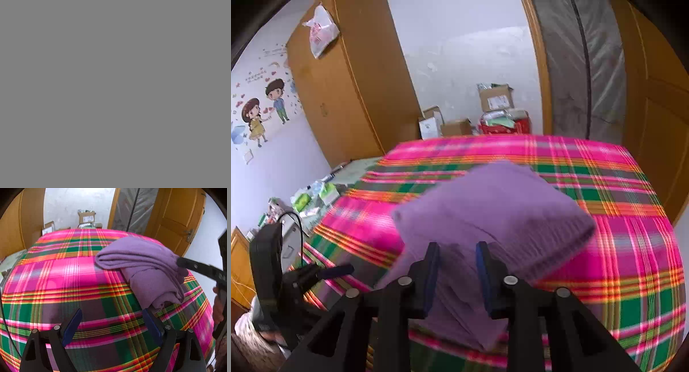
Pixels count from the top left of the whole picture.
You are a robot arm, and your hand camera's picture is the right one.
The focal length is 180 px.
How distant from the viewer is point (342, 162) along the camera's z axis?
1.195 meters

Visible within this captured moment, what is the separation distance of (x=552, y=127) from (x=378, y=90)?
3.861ft

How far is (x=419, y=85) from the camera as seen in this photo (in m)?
1.145

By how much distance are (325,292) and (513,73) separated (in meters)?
1.306

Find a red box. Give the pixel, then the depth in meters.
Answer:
[503, 123], 0.924 meters

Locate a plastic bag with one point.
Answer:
(320, 32)

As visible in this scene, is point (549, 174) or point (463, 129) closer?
point (549, 174)

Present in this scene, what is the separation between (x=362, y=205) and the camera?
35.8 cm

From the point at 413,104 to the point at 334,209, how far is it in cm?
113.0

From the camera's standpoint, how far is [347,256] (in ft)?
0.829

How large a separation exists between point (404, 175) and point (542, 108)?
104.1cm

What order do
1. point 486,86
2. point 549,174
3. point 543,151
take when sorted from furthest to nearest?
point 486,86, point 543,151, point 549,174

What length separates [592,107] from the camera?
0.996 metres

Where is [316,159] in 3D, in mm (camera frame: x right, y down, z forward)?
(-1291, -371, 1202)

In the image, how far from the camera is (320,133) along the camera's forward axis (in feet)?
3.427

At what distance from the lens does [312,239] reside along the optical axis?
0.314m

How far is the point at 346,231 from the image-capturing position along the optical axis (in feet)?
0.989

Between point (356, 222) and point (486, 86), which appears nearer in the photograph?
point (356, 222)

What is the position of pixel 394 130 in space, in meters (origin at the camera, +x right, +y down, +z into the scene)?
(-0.425, -0.469, 1.067)
